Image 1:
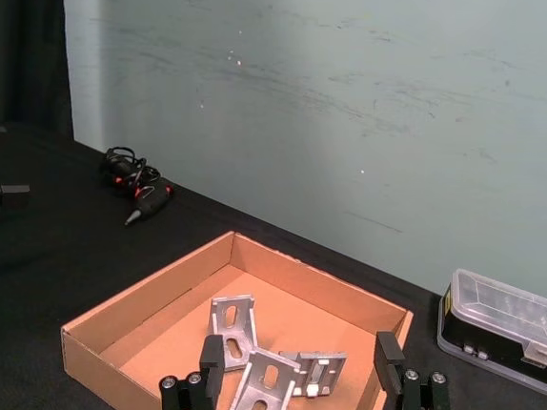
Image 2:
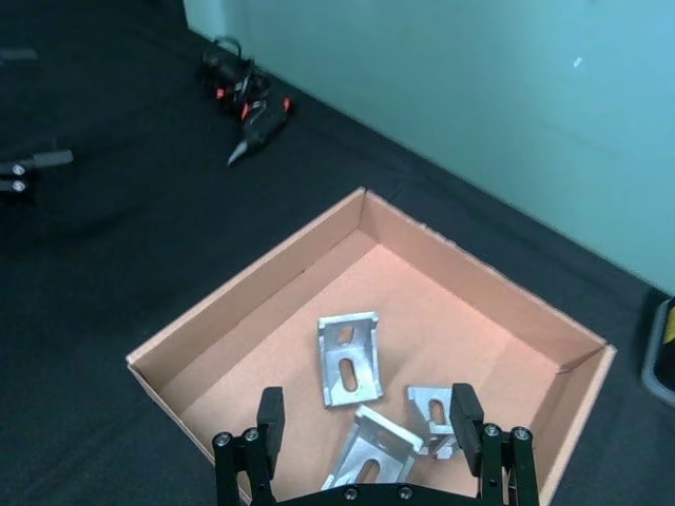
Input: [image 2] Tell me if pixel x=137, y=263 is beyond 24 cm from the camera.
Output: Yes.
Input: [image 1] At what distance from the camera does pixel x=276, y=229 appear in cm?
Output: 51.9 cm.
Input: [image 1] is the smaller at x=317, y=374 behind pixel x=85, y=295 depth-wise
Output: No.
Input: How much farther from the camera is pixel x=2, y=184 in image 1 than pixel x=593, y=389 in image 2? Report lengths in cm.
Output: 25.2 cm.
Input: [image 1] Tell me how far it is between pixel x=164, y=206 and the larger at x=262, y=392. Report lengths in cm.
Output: 32.1 cm.
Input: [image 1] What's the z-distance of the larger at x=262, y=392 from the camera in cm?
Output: 26.1 cm.
